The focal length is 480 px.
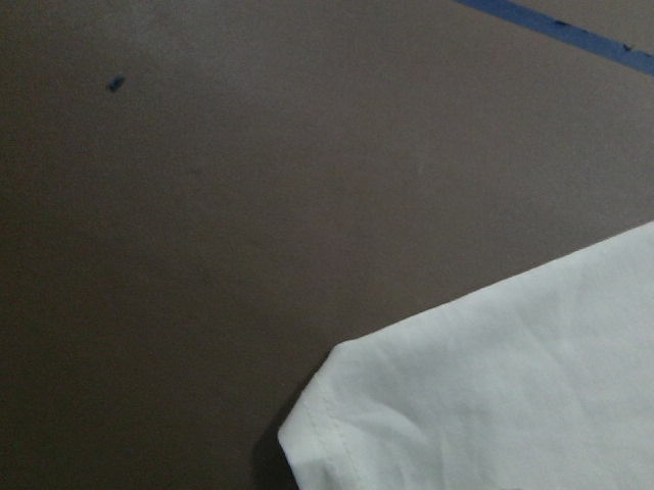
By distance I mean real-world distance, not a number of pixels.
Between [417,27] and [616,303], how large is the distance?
0.443ft

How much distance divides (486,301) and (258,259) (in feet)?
0.28

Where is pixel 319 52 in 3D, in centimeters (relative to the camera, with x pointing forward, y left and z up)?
(19.7, 0.3, 8.1)

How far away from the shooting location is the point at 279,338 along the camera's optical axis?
0.17 m

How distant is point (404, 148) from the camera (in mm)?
186

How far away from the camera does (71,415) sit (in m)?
0.16

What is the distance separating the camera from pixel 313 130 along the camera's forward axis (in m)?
0.19

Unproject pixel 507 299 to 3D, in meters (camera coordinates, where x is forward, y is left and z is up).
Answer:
(0.170, -0.064, -0.019)

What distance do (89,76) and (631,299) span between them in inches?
8.88

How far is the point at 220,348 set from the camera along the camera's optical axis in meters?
0.17

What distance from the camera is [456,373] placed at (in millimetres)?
162

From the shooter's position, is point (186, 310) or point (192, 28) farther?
point (192, 28)

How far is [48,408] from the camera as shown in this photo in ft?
0.52

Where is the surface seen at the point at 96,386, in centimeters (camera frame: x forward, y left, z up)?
(16.1, 7.9, -4.7)

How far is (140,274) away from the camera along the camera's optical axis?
0.17 m

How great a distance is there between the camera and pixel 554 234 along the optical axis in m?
0.18

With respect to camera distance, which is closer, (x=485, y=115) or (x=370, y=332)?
(x=370, y=332)

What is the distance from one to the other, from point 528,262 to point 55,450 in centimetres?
17.6

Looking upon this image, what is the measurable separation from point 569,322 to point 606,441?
40 millimetres

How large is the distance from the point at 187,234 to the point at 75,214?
0.04m
